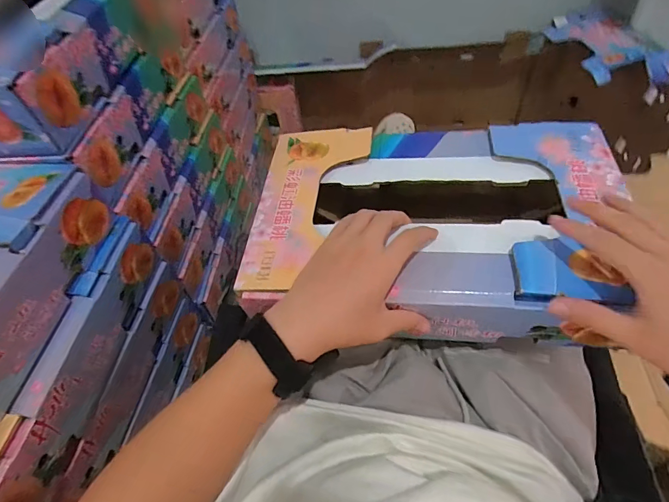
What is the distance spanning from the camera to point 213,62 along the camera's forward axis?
1024mm

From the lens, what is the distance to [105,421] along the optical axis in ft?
1.752

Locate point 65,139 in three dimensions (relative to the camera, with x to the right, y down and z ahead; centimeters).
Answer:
(-34.7, -14.5, 51.8)

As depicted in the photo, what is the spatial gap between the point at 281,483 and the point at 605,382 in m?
0.383

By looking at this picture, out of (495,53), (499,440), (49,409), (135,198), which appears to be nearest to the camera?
(499,440)

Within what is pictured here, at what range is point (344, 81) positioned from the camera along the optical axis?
1.626 meters

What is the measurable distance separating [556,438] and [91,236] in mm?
590

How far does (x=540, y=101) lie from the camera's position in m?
1.596

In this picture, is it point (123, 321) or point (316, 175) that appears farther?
point (123, 321)

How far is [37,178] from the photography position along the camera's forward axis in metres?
0.484

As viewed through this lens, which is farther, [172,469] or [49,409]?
[49,409]

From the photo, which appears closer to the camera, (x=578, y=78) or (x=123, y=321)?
(x=123, y=321)

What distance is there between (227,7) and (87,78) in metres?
0.717

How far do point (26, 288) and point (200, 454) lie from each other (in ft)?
0.852

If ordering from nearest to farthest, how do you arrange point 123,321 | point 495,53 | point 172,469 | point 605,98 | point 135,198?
point 172,469, point 123,321, point 135,198, point 605,98, point 495,53

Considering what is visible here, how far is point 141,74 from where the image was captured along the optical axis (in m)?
0.698

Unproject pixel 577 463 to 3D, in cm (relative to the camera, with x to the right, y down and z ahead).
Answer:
(24.6, 21.5, 40.5)

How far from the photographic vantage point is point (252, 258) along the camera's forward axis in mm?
434

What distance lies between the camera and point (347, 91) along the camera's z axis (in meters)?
1.659

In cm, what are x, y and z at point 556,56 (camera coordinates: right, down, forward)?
(83.0, -72.8, 148.8)

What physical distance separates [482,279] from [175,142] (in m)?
0.637

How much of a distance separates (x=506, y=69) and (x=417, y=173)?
4.590ft

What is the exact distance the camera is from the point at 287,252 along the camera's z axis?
1.405 ft
